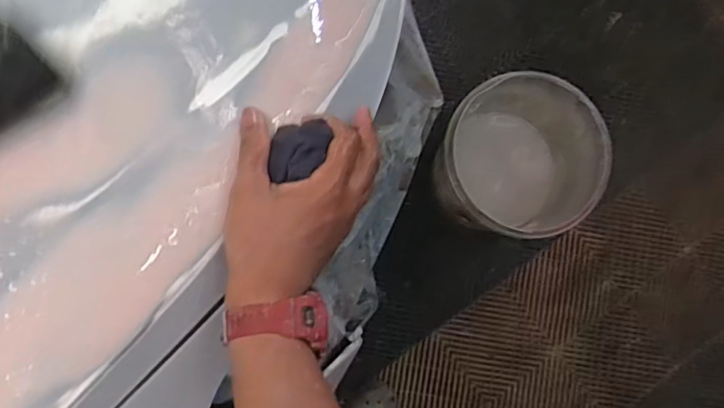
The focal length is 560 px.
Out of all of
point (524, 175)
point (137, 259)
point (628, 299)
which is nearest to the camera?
point (137, 259)

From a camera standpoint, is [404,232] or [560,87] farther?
[404,232]

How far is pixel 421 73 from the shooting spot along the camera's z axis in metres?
0.782

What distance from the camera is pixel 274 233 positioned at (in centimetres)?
40.8

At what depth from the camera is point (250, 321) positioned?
39.5 cm

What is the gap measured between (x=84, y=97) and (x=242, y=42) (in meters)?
0.124

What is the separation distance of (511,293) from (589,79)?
52.8 centimetres

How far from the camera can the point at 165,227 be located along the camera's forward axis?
0.401 meters

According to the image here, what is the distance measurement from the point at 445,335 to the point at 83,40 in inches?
41.61

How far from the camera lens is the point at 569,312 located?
1304 millimetres

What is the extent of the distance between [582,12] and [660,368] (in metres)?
0.830

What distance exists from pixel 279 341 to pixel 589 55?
3.971 feet

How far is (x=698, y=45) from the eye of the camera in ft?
4.693

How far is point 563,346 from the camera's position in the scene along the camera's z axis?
1.287 m

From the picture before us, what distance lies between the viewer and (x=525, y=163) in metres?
1.179

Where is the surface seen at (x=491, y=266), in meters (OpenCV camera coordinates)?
(0.301, 0.144, 1.312)

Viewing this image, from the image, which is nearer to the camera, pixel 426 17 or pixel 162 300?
pixel 162 300

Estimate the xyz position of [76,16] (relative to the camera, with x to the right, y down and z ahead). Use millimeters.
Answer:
(-204, -134, 404)

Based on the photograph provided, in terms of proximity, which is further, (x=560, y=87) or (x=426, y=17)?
(x=426, y=17)

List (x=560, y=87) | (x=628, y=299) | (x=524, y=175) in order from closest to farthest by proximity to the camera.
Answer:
(x=560, y=87) < (x=524, y=175) < (x=628, y=299)

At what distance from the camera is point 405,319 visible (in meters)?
1.283

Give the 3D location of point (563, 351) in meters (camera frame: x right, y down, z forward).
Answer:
(0.460, 0.337, 1.286)

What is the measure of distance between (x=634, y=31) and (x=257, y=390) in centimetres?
132.4
